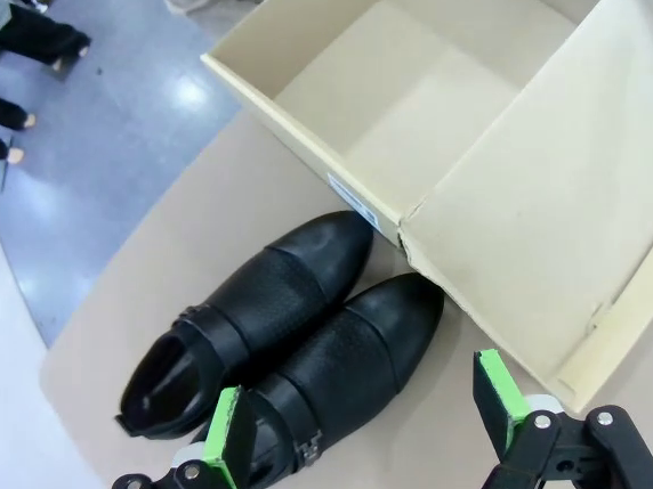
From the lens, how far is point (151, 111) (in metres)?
1.57

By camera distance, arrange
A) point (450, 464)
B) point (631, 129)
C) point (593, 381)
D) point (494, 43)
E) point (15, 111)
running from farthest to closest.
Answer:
1. point (15, 111)
2. point (494, 43)
3. point (450, 464)
4. point (593, 381)
5. point (631, 129)

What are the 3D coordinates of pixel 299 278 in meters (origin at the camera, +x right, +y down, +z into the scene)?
(-0.022, 0.028, 0.336)

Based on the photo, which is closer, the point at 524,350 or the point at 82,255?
the point at 524,350

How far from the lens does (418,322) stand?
0.32 metres

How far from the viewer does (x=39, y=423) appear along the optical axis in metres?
1.50

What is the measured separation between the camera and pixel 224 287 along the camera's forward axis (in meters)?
0.34

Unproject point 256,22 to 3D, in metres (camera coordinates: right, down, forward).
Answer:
(-0.060, -0.190, 0.316)

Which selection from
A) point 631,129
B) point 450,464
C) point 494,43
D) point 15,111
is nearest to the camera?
point 631,129

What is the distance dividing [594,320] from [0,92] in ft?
10.15

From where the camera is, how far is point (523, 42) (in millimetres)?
368

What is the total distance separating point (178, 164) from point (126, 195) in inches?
10.75

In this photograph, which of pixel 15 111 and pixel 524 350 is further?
pixel 15 111

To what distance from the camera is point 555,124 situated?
245mm

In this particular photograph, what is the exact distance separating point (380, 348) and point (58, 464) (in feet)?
6.42

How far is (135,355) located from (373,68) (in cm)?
39.9

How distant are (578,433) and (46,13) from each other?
124.70 inches

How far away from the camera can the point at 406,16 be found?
0.40 metres

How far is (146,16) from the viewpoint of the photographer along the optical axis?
169.4 centimetres

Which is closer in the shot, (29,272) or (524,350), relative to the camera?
(524,350)

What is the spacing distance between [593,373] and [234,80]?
1.242 feet

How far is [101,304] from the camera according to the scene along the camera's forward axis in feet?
1.43

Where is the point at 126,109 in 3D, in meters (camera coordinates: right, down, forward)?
(-0.881, -0.592, 1.615)
